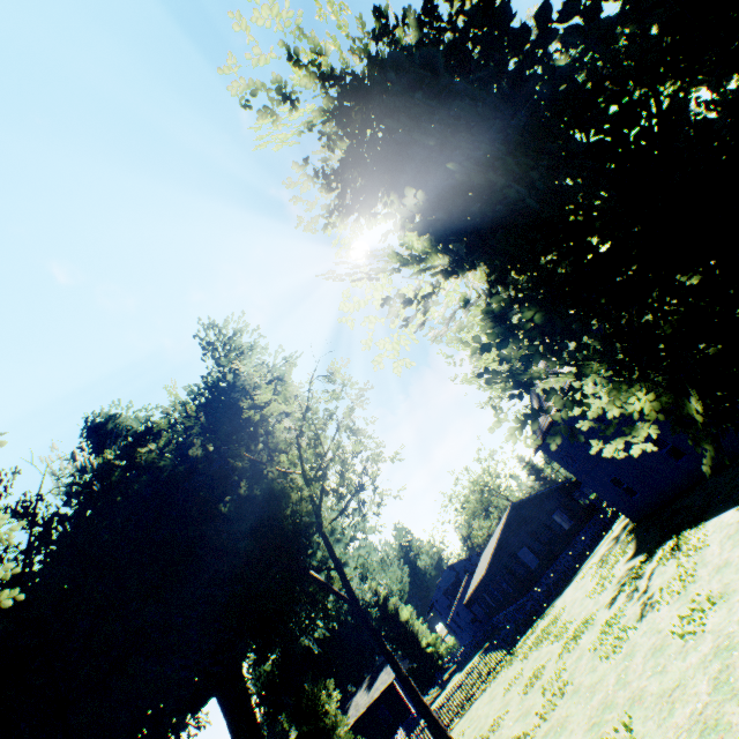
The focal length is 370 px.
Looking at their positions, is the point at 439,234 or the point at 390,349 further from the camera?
the point at 390,349

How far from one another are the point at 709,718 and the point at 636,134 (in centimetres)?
856

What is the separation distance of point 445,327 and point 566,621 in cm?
2154

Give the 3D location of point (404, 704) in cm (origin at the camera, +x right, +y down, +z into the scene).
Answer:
(381, 3626, 3994)

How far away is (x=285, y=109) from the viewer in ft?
12.3

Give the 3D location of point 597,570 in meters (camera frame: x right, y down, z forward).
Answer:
(13.25, 11.71, 21.47)

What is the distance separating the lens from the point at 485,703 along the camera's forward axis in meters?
19.8

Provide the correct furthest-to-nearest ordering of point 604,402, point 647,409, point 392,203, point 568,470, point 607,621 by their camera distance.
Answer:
1. point 568,470
2. point 607,621
3. point 392,203
4. point 604,402
5. point 647,409

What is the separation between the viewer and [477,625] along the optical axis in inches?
1938

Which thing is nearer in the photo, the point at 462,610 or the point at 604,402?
the point at 604,402

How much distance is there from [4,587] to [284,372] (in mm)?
18854

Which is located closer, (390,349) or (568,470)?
(390,349)

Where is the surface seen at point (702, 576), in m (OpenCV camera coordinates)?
(8.69, 5.41, 9.64)

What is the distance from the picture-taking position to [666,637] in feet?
28.8

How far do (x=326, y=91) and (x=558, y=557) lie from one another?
3887 centimetres

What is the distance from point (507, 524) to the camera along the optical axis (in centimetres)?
3472

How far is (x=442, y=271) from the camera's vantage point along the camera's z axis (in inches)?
120

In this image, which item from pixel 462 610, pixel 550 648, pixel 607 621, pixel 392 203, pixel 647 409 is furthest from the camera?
pixel 462 610

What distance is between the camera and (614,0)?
8.88 ft

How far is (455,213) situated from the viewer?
257 centimetres

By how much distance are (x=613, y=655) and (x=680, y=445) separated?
36.8ft

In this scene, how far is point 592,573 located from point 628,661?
49.0 ft

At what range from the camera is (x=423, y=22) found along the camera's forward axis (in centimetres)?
319
